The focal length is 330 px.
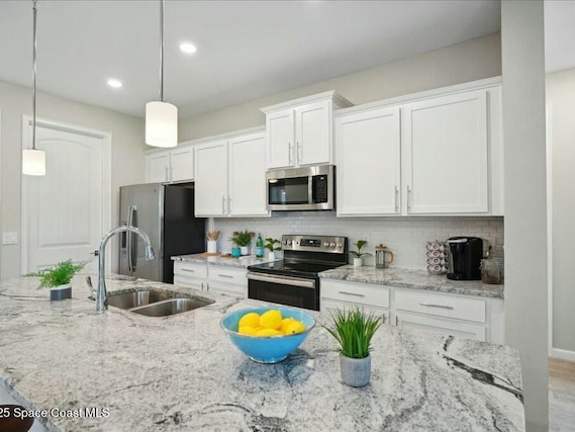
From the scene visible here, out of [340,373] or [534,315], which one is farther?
[534,315]

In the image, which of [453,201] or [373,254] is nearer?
[453,201]

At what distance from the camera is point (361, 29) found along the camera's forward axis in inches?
95.0

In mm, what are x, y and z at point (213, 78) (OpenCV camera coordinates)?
(-721, -1348, 3285)

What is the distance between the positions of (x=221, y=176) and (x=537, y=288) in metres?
2.93

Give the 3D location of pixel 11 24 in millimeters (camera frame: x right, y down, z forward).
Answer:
(-1957, -1356, 2408)

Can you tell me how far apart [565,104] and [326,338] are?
3.33 m

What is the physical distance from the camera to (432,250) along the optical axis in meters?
2.49

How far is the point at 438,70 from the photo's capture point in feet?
8.85

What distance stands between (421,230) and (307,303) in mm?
1111

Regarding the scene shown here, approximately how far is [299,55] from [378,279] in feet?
6.36

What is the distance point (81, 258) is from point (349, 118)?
3.45 metres

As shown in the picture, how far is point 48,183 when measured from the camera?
3.69m

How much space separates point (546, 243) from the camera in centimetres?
178

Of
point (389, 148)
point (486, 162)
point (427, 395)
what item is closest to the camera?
point (427, 395)

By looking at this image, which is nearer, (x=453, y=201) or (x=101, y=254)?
(x=101, y=254)

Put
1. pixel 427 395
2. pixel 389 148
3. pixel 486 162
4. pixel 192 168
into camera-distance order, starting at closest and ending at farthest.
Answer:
pixel 427 395, pixel 486 162, pixel 389 148, pixel 192 168

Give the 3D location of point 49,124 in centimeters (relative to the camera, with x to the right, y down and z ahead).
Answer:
(-259, -99, 368)

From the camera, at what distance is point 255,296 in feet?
9.61

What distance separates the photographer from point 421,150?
2416mm

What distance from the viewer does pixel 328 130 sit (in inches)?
111

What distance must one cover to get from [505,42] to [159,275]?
356 cm

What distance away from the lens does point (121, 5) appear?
7.15 feet
